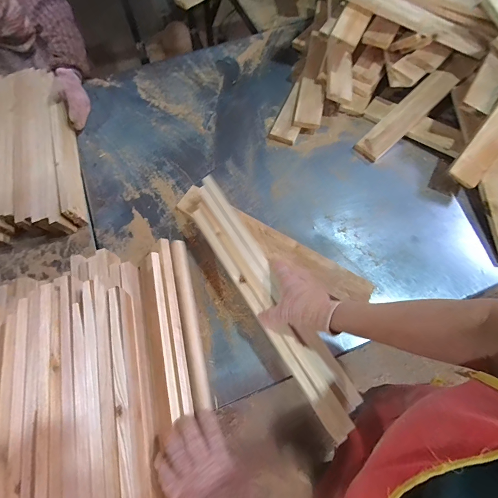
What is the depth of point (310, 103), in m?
0.842
